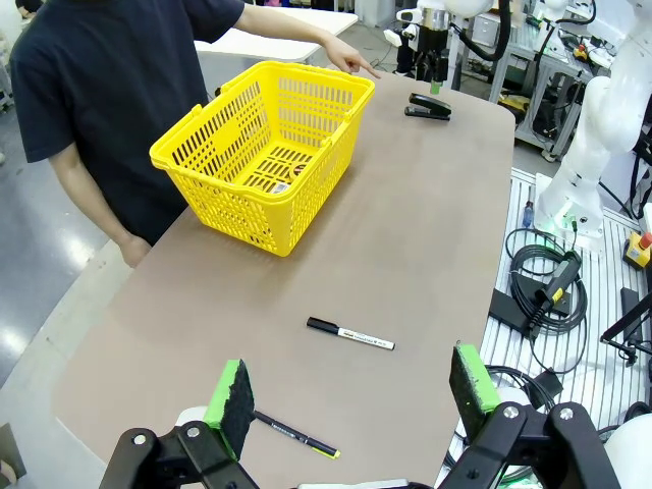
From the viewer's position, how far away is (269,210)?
50.0 cm

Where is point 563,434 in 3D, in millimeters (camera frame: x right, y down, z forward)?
(63, 49, 74)

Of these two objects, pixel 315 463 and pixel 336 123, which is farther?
pixel 336 123

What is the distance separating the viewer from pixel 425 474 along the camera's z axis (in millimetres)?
426

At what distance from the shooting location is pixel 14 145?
2.455m

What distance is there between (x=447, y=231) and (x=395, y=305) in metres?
0.192

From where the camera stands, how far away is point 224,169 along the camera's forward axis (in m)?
0.692

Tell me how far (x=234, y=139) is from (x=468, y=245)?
491mm

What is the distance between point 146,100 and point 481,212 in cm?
70.9

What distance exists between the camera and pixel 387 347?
1.763ft

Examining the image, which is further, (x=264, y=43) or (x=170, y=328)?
(x=264, y=43)

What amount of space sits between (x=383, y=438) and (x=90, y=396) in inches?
18.07

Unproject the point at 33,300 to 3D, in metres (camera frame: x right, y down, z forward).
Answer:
(-1.576, 0.276, 1.546)

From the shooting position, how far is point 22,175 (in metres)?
2.185

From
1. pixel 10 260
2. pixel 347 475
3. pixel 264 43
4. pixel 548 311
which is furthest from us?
pixel 10 260

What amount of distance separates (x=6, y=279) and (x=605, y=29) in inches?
154.24

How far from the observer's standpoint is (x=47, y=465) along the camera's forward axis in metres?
1.058

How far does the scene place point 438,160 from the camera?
0.792m

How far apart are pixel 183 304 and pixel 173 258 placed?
10.0 centimetres

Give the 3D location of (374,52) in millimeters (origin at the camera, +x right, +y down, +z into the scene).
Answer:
(481, -1883, 3179)

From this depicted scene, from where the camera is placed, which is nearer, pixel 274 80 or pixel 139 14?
pixel 139 14

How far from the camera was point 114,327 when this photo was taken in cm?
55.0

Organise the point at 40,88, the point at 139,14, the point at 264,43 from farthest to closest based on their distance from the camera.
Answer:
the point at 264,43
the point at 139,14
the point at 40,88
